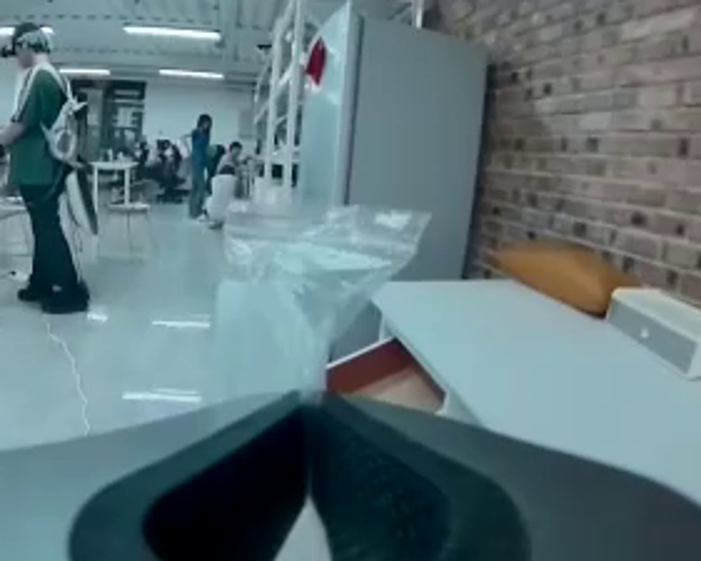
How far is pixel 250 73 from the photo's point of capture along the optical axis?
3.918 meters

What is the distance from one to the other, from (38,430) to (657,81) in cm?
220.3

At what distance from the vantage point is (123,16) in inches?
132.63

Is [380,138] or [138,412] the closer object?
[380,138]

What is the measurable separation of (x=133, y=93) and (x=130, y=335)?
339.9 centimetres

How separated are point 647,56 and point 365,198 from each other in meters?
0.875

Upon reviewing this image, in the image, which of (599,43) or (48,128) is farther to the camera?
(48,128)

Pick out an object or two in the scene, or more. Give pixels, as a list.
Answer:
- clear bag (313,268)

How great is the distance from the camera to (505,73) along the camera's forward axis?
1.164 metres

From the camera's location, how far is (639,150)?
2.494 ft

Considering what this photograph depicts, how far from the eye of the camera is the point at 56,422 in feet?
3.916

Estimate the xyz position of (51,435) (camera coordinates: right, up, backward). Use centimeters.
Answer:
(-107.8, -62.2, -113.6)

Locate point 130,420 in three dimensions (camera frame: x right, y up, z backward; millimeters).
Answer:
(-844, -579, -1332)

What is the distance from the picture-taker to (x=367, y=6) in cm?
158.8

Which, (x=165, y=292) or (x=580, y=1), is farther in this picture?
(x=165, y=292)

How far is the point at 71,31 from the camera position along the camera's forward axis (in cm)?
323.5

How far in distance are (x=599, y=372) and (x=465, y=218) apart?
2.751 feet

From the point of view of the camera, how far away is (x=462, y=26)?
1346mm
